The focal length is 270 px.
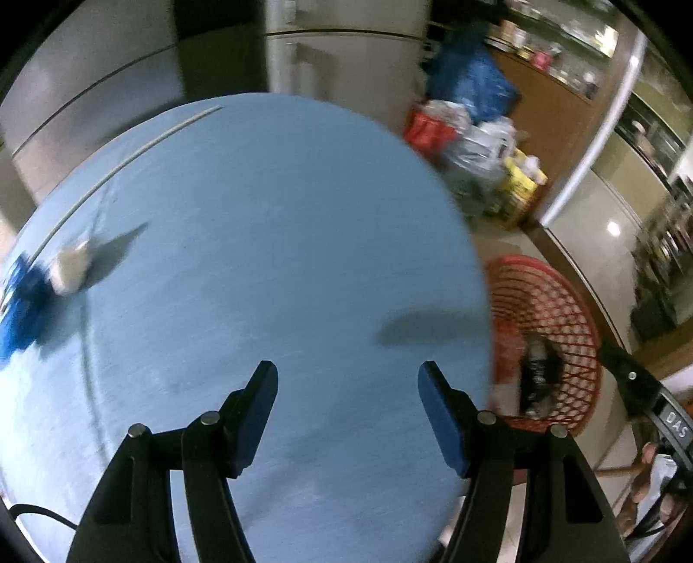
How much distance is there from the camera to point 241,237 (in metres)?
0.208

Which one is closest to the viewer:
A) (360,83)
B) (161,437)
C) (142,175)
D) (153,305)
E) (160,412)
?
(161,437)

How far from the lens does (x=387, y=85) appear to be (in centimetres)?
67.4

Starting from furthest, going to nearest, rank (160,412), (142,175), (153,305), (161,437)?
(142,175), (153,305), (160,412), (161,437)

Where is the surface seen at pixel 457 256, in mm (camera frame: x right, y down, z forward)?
(96, -34, 212)

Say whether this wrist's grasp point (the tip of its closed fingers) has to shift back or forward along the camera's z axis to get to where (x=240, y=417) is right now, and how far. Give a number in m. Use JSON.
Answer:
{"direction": "back", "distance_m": 0.057}

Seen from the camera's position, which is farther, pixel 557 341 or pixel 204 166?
pixel 557 341

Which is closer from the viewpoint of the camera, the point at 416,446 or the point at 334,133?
the point at 416,446

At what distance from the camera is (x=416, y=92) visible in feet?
2.689

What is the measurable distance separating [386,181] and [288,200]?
4.04 inches

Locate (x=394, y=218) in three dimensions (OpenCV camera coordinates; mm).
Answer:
(44, -70, 228)

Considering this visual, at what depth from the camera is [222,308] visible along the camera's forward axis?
0.177 metres

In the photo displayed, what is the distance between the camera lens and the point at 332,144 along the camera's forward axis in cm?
28.7

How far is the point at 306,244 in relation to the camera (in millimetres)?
208

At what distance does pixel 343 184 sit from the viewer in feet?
0.813

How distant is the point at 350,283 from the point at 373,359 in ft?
0.190

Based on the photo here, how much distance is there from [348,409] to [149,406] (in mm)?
139

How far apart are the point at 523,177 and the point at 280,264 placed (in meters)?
1.120

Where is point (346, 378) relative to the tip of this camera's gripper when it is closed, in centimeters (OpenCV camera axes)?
(0.1, 1.6, 2.9)

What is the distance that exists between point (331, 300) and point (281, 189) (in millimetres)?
132

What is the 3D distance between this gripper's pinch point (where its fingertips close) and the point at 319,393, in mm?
37

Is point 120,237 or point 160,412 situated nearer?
point 160,412

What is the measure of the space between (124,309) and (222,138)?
267 millimetres

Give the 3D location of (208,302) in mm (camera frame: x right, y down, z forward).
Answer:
(-101, 5, 178)

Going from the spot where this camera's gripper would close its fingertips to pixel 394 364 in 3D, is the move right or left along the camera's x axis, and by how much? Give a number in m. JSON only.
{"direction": "right", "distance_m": 0.032}

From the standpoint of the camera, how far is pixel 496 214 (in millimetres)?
1078

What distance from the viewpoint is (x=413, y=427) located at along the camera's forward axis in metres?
0.146
